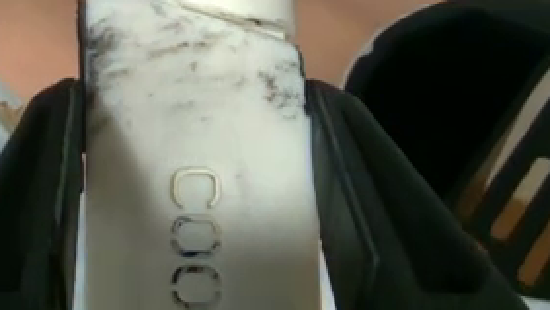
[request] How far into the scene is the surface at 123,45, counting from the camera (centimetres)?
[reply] ~14.5 centimetres
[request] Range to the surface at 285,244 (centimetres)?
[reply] ~13.8 centimetres
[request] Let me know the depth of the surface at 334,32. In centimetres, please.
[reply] ~58.8 centimetres
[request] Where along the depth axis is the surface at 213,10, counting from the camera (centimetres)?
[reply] ~15.2 centimetres
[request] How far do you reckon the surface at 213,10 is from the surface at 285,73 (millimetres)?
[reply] ~23 millimetres
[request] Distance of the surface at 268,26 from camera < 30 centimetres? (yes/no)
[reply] Yes
